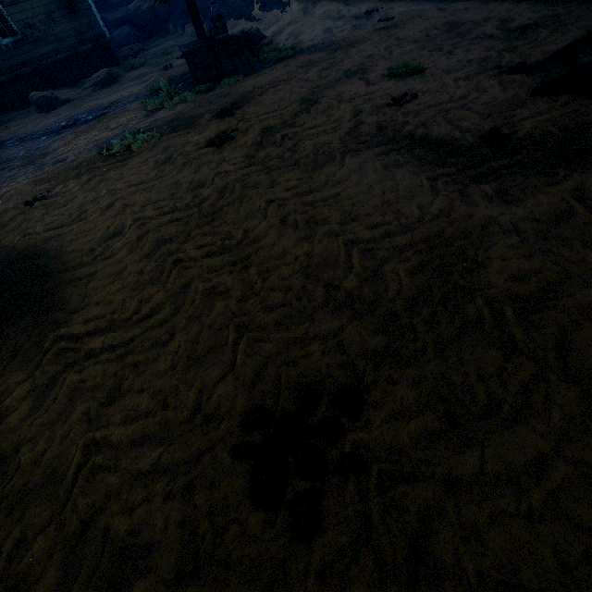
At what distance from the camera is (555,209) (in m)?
2.56

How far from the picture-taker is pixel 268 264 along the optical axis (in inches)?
123

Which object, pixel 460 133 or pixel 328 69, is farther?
pixel 328 69

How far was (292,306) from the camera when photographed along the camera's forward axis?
8.78 feet

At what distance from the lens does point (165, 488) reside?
1.92 metres

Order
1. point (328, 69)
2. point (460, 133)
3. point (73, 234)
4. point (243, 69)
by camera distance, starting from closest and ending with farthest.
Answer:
1. point (460, 133)
2. point (73, 234)
3. point (328, 69)
4. point (243, 69)

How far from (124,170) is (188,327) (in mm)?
4344

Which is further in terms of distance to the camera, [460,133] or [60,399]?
[460,133]

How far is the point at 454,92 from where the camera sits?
486 cm

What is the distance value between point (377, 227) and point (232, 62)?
8.70 meters

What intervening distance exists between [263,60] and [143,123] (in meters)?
4.59

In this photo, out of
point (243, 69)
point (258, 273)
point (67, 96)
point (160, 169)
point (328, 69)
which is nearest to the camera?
point (258, 273)

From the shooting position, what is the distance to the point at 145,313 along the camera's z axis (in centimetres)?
300

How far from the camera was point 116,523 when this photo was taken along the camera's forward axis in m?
1.84

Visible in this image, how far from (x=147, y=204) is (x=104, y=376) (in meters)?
2.90

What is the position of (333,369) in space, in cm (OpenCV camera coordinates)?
(28, 54, 218)

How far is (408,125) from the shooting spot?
4.43m

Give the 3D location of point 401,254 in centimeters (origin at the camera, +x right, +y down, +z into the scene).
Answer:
(100, -39, 279)

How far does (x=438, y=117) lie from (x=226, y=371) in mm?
4659

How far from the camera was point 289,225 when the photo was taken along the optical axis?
11.4 ft

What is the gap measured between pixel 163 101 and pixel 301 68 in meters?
3.77

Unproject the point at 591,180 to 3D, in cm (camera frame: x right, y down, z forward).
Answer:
(264, -103, 264)

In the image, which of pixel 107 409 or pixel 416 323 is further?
pixel 107 409
